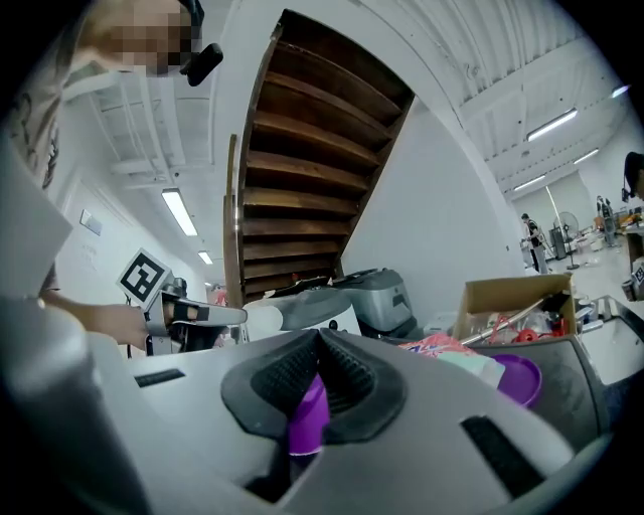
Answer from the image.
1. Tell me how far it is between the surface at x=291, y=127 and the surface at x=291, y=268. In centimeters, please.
I'd say 141.1 centimeters.
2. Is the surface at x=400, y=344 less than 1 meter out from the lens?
Yep
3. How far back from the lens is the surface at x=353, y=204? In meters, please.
It's 1.622 meters away.
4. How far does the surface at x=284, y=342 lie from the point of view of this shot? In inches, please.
It's roughly 3.2 inches from the lens.
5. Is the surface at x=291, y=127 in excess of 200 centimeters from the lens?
Nope
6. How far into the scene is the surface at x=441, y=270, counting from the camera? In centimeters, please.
Approximately 101.9 centimeters.
